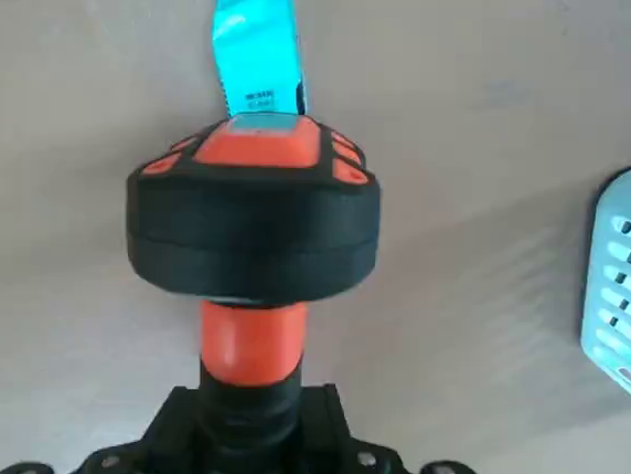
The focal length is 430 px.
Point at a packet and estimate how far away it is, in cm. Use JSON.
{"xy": [257, 56], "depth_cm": 18.0}
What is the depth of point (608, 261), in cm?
30.0
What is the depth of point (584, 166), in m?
0.294
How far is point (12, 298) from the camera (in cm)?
24.7
